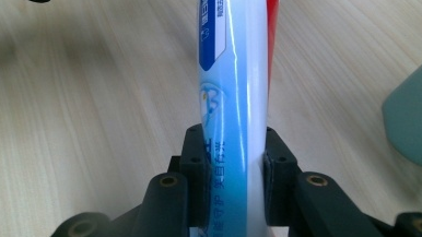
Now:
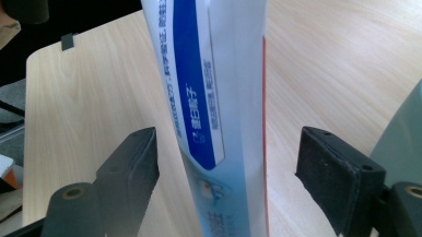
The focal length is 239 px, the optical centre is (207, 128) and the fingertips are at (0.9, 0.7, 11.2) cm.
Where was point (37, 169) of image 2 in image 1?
out of view
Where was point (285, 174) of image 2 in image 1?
[292, 114]
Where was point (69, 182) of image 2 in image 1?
[25, 118]
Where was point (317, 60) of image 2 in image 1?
out of view
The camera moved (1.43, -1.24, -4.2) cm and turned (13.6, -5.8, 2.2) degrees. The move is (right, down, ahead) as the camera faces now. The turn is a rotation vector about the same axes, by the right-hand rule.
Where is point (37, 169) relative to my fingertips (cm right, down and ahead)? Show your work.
In image 1: out of view, so can't triangulate
Depth by eye ≈ 26.8 cm
Right of the camera ≈ -19.3 cm
Down from the camera ≈ 4.7 cm
From the fingertips = (right, down, depth) - fingertips = (-19.3, 4.7, 26.8) - (0.9, 0.7, 11.2) = (-20.2, 4.0, 15.6) cm
Would closing now pinch that exact spot? no
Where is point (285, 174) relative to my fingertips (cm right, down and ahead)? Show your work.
In image 1: (292, 114)
Lens distortion: small
Corrected for the turn = (292, 114) rotated by (-13.6, 5.8, -2.2) degrees = (322, 168)
Shift in x = 322 - 285 = 37 px
Pixels from centre = 322 - 207 = 115 px
Depth = (focal length · move right - pixels from centre · move ahead) / shift = (239 · 1.43 - 115 · (-4.2)) / 37 = (341.77 - (-483)) / 37 = 824.77 / 37 = 22.3 cm
Right of the camera = (x - centre x) · depth / focal length = (285 - 207) · 22.3 / 239 = 7.3 cm
Down from the camera = (y - centre y) · depth / focal length = (174 - 128) · 22.3 / 239 = 4.3 cm
From the fingertips = (right, down, depth) - fingertips = (7.3, 4.3, 22.3) - (0.9, 0.7, 11.2) = (6.4, 3.6, 11.1) cm
Would closing now pinch that exact spot? no
